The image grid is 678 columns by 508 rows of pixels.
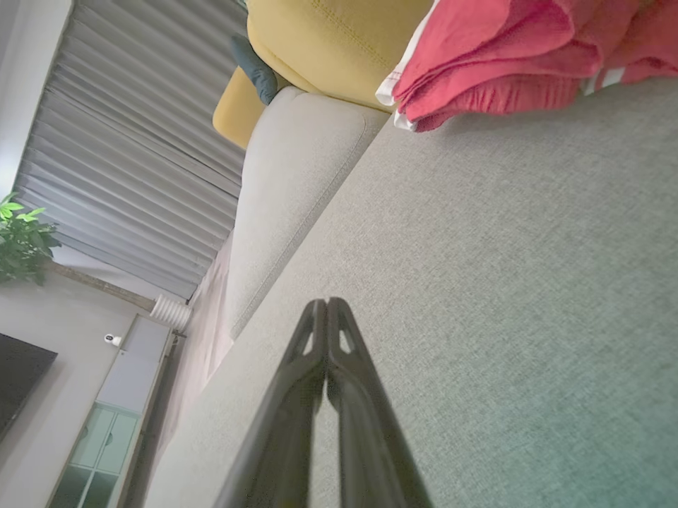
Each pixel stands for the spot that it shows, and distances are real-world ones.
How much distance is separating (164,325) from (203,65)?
2.490m

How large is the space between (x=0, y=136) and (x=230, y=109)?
7.982 ft

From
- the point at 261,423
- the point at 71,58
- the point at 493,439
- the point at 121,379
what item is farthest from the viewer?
the point at 71,58

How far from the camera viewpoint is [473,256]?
18.8 cm

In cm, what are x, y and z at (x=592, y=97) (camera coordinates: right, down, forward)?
(12.3, -7.6, 17.6)

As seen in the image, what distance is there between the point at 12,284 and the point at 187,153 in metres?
1.992

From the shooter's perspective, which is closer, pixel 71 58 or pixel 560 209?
pixel 560 209

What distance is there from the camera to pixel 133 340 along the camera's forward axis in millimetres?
2825

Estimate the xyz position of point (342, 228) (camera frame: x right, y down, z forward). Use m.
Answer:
(0.004, -0.024, 0.338)

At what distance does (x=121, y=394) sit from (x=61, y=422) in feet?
1.350

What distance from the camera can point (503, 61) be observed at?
16.1cm

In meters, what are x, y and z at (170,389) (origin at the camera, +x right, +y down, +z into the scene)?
(-1.371, 1.105, 2.685)

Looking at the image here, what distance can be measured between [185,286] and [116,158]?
1.577 metres

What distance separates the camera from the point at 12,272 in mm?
2801

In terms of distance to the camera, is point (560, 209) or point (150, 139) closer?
point (560, 209)

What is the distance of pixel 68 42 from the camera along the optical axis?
9.968 ft

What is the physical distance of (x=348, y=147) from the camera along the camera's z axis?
62.5 centimetres

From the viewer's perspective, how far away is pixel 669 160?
0.135m

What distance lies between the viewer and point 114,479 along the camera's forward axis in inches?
73.76

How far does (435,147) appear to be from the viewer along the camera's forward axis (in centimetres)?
27.1

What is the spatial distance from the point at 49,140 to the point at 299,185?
154.15 inches

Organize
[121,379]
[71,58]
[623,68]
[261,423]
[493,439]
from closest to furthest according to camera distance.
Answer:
[261,423] → [493,439] → [623,68] → [121,379] → [71,58]

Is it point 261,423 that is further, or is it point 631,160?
point 631,160
